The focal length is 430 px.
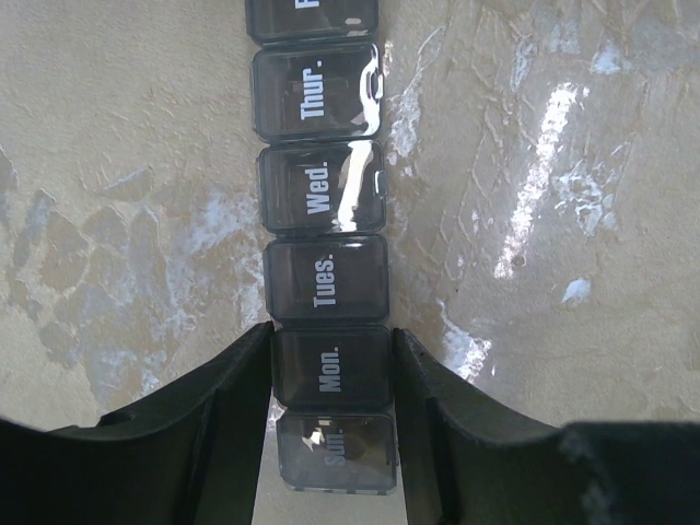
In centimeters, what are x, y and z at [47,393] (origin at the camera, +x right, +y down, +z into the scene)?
(-12.7, 5.2, 17.3)

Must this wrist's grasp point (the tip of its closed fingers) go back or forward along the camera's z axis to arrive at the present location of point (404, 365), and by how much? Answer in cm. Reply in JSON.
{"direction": "back", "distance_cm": 3.5}

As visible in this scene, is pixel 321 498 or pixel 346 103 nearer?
pixel 346 103

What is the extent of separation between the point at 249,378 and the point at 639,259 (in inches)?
5.26

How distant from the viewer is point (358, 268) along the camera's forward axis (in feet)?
0.431

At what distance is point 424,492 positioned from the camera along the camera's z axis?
8.0cm

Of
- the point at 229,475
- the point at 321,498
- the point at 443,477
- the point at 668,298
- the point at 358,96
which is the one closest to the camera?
the point at 443,477

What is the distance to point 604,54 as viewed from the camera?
0.455 ft

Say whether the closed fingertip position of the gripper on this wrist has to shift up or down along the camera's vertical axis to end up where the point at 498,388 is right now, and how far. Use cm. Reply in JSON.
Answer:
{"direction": "down", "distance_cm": 2.1}

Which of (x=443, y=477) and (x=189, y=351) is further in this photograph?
(x=189, y=351)

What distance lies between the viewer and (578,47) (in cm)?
13.9

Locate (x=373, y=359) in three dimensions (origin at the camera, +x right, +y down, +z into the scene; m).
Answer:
(0.005, 0.029, 0.134)

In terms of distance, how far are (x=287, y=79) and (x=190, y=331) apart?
99mm

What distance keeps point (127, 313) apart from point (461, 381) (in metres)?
0.133

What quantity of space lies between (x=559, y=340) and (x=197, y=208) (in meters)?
0.140

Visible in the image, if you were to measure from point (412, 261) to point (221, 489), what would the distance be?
0.094 m

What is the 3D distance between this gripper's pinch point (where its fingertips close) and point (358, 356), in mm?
17

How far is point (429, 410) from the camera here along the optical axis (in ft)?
0.259

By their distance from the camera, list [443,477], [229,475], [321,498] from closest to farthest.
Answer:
[443,477] → [229,475] → [321,498]

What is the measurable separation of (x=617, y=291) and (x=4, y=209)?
0.760 ft

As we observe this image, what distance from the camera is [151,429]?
0.064 m

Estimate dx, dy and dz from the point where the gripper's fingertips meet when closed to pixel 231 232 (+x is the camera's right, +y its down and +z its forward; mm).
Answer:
(-38, -37, 9)

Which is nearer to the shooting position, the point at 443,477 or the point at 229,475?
the point at 443,477

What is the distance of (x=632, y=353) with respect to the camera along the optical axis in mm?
149

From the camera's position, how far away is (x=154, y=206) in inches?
6.27

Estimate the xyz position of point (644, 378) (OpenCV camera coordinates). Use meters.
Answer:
(0.102, 0.040, 0.150)

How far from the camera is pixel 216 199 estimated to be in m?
0.157
